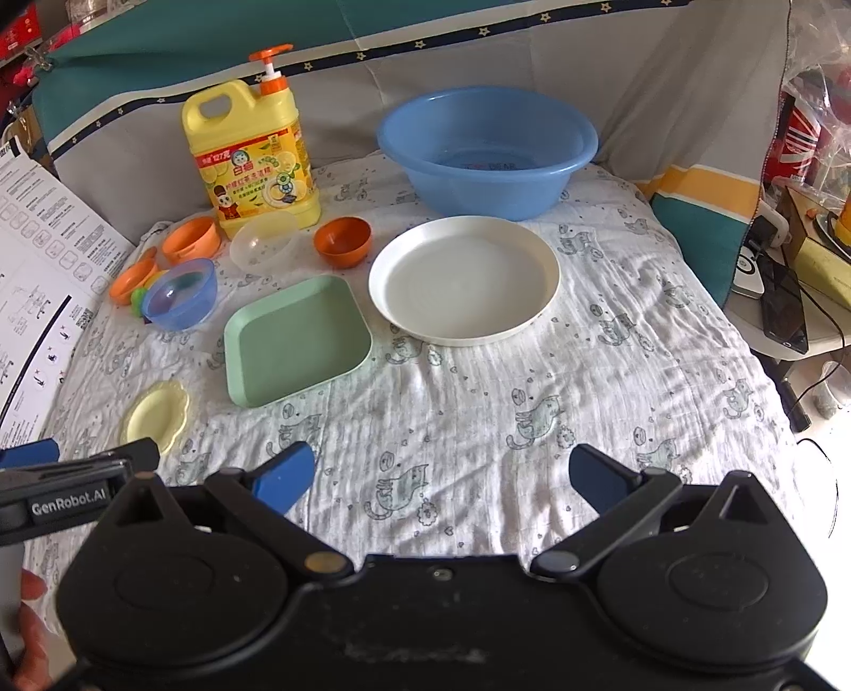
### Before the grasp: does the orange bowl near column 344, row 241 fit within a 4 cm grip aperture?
No

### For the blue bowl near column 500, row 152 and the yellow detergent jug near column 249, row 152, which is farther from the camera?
The blue bowl

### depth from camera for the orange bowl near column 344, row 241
44.3 cm

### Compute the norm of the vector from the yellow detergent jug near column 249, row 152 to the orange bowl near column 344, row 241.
17.2 cm

